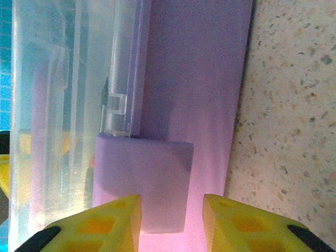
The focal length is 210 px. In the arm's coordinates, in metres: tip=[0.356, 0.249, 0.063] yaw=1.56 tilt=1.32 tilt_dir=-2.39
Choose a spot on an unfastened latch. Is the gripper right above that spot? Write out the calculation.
Unfastened latch: pixel (142, 178)
Going straight down, the gripper lands at: (264, 201)
Offset right in the picture: about -0.013 m
Offset up in the picture: about 0.013 m
Picture right, in the arm's axes = (cos(yaw), sin(yaw)) = (cos(1.56), sin(1.56)) = (0.011, 1.000)
Picture up, in the arm's axes = (-sin(yaw), cos(yaw)) = (-1.000, 0.011)
Move = offset right * picture right + offset up * picture up = -0.013 * (0.011, 1.000) + 0.013 * (-1.000, 0.011) = (-0.013, -0.013) m
New position = tip + move = (0.356, 0.249) + (-0.013, -0.013) = (0.343, 0.236) m
Length of the move = sqrt((-0.013)^2 + (-0.013)^2) = 0.018 m
Lined up (within 0.02 m)? 0.018 < 0.02, so yes
